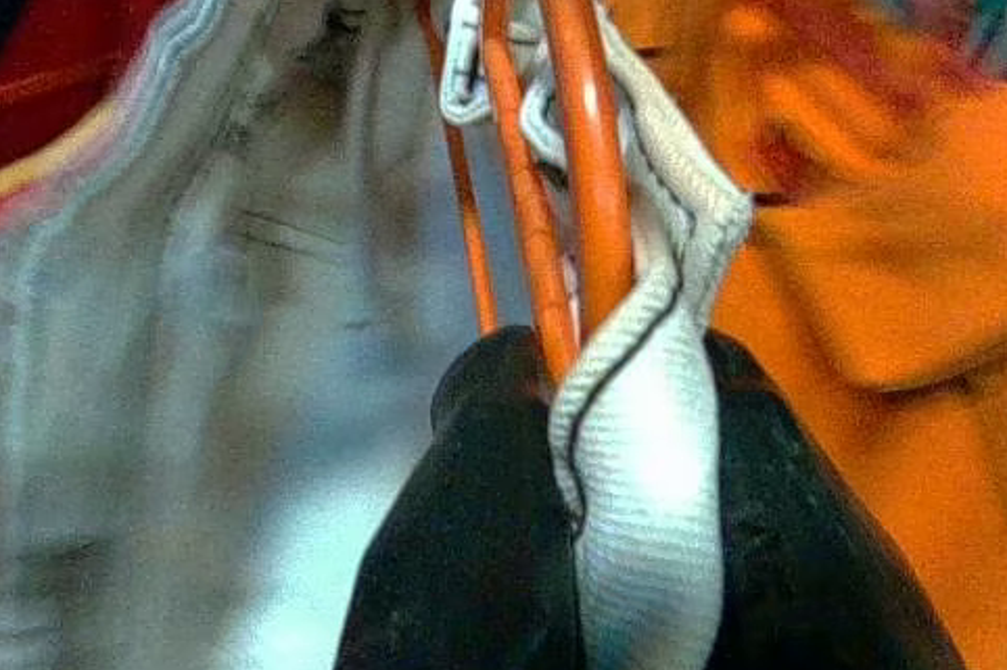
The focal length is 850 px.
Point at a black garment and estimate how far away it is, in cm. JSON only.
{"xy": [458, 666], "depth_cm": 5.5}
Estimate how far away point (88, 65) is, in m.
0.330
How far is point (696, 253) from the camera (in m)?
0.068
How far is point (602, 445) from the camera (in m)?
0.064
